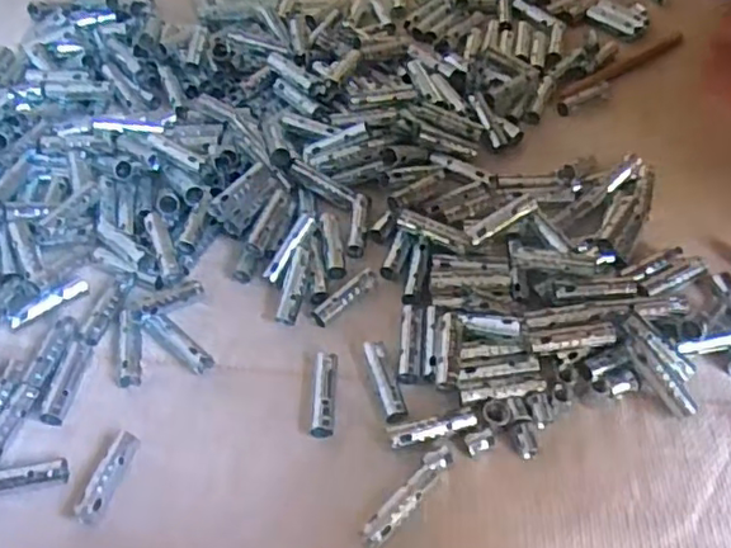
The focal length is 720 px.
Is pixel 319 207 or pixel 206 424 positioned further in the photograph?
pixel 319 207

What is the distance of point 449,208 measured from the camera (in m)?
0.39

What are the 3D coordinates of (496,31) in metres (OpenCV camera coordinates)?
(0.091, -0.169, 0.503)

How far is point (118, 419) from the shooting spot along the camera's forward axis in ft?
1.05

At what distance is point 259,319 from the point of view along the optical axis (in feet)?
1.16

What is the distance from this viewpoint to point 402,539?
0.28m

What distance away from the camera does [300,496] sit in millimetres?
297

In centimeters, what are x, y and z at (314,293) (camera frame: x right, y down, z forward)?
(-2.5, 1.0, 35.8)

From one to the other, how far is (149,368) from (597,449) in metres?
0.20

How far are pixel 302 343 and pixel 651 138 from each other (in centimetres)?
24.9

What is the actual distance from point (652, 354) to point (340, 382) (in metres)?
0.14

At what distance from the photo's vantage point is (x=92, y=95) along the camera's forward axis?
449mm

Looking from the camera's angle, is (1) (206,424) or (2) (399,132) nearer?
(1) (206,424)

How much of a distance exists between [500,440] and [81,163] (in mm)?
274

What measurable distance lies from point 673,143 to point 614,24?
12.6 centimetres

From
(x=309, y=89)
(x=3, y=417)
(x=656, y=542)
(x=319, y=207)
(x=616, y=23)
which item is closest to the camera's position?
(x=656, y=542)

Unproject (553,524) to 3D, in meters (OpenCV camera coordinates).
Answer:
(0.075, 0.100, 0.288)

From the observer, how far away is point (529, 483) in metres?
0.30

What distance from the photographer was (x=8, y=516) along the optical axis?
0.29 m

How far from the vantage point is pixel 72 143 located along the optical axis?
1.344ft

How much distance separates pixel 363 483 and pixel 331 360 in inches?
2.28

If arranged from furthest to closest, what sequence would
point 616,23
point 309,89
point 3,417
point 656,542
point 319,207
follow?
point 616,23, point 309,89, point 319,207, point 3,417, point 656,542

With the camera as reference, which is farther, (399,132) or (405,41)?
(405,41)
